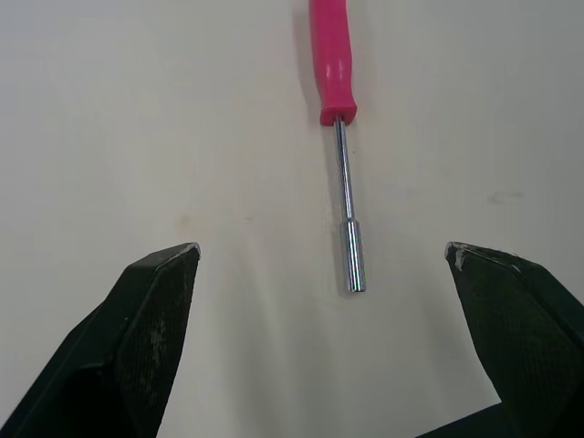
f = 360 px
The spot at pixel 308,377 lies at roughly 6.0 in from the camera.
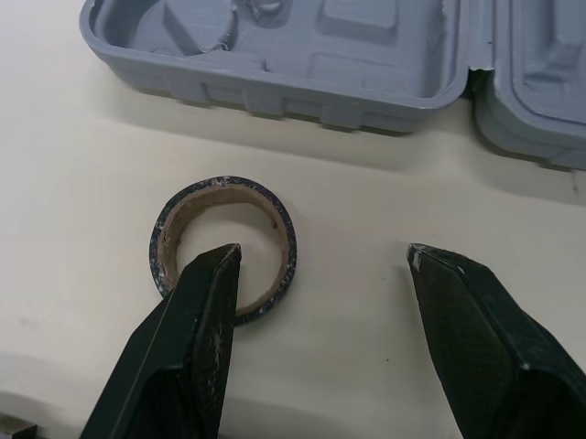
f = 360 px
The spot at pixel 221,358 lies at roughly 3.3 in from the camera.
